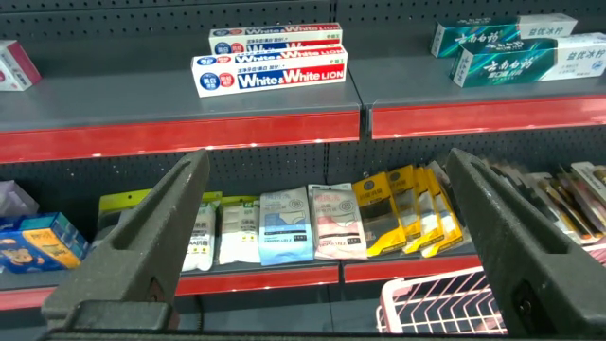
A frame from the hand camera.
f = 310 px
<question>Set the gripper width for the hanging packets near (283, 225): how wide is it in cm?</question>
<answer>12cm</answer>
